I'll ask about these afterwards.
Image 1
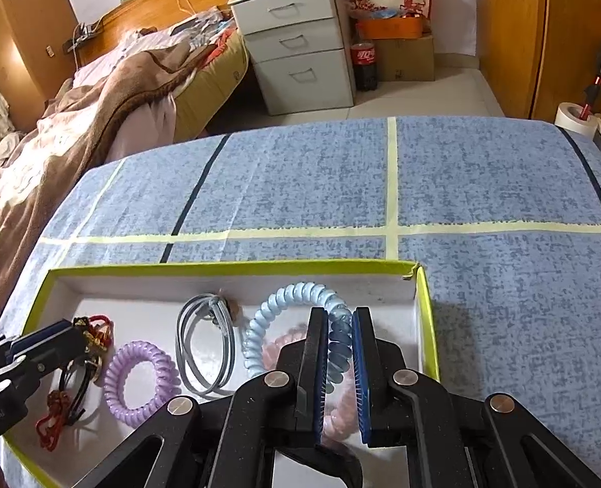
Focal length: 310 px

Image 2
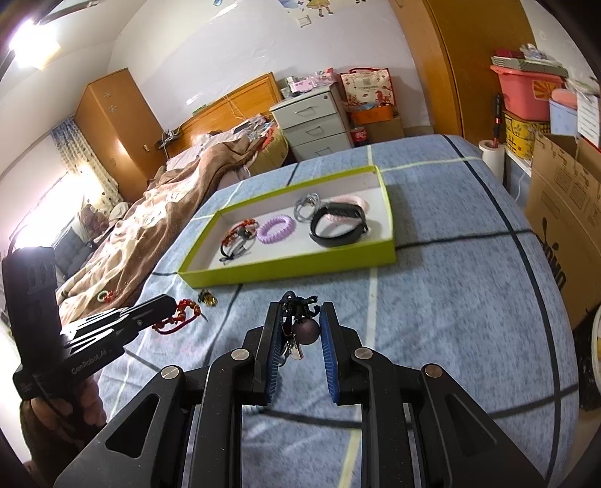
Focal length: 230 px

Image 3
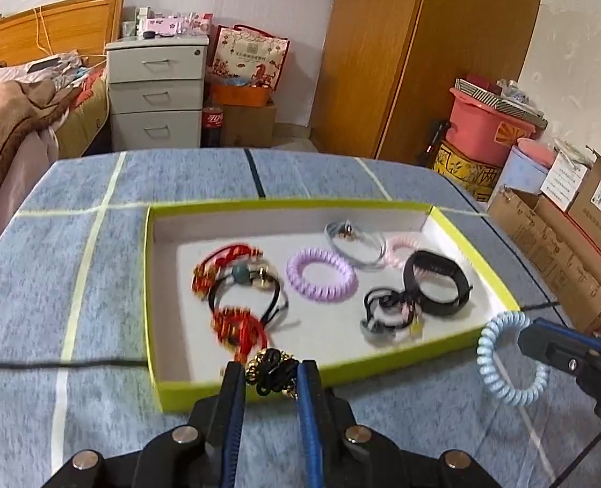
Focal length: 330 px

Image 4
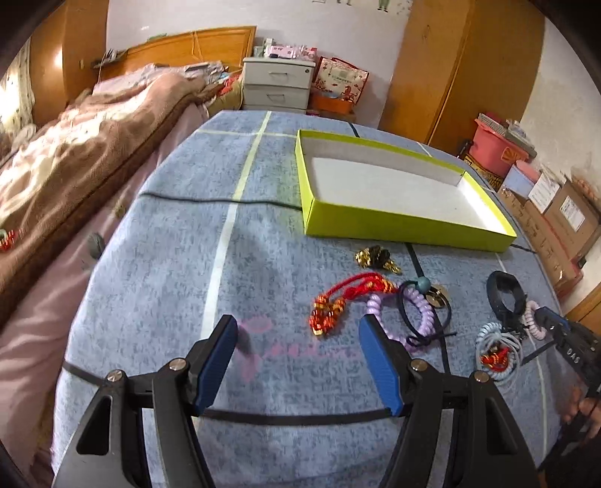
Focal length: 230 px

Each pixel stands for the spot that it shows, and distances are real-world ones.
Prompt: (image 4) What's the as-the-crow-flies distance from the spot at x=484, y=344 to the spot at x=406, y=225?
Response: Roughly 11.7 centimetres

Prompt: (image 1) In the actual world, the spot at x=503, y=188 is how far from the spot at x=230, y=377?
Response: Roughly 19.4 centimetres

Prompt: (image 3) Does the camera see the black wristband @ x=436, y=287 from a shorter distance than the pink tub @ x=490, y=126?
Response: Yes

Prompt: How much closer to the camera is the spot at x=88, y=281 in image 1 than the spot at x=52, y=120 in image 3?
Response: 51.6 centimetres

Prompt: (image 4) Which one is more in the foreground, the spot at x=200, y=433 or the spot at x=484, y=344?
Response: The spot at x=200, y=433

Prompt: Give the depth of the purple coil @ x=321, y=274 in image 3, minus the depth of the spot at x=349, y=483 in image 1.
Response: 17.0 centimetres

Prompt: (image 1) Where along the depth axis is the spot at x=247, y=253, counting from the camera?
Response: Roughly 19.1 centimetres

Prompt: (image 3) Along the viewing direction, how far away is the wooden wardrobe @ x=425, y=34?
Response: Roughly 87.8 centimetres

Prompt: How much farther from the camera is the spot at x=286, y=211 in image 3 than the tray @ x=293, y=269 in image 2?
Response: 4.8 centimetres

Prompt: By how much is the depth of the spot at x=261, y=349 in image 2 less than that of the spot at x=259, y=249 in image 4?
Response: 8.8 centimetres

